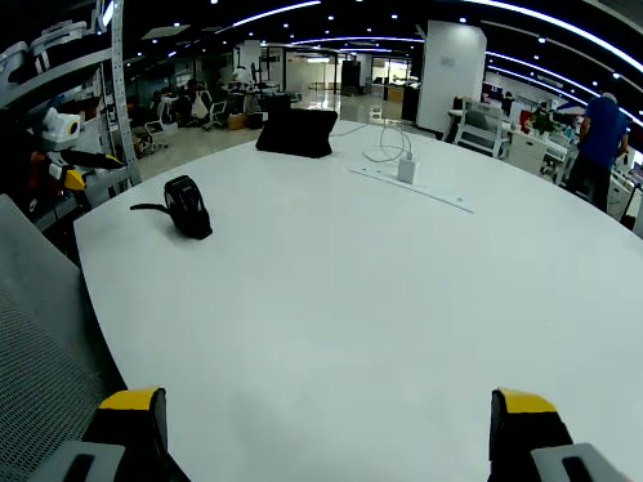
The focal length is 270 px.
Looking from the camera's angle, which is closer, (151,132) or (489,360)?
(489,360)

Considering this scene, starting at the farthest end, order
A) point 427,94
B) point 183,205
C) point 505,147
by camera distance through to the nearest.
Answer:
point 427,94 → point 505,147 → point 183,205

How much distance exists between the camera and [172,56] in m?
4.563

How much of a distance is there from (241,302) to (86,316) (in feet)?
0.792

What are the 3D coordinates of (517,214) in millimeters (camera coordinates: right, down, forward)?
(430, -68, 492)

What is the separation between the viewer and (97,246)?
1.260 feet

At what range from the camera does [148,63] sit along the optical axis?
14.281ft

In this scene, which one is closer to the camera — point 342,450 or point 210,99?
point 342,450

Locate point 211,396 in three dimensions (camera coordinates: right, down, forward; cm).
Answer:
(-9.5, 13.2, 19.5)

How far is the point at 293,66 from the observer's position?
5.357 meters

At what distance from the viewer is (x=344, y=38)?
5281mm

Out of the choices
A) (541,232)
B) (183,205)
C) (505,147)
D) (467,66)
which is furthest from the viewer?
(467,66)

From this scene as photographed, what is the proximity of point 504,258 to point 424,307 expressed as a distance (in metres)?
0.196

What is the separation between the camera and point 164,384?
19.7cm

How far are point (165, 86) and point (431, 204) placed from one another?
6732 millimetres

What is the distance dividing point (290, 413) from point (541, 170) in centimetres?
341.1

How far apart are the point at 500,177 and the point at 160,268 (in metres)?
0.884

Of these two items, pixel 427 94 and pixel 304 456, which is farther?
pixel 427 94

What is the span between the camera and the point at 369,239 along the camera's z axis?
1.290ft

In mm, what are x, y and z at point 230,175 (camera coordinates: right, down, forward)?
(-212, -155, 605)

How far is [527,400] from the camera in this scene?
57mm

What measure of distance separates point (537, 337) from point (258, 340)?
32.2cm

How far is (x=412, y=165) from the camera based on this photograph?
540 mm
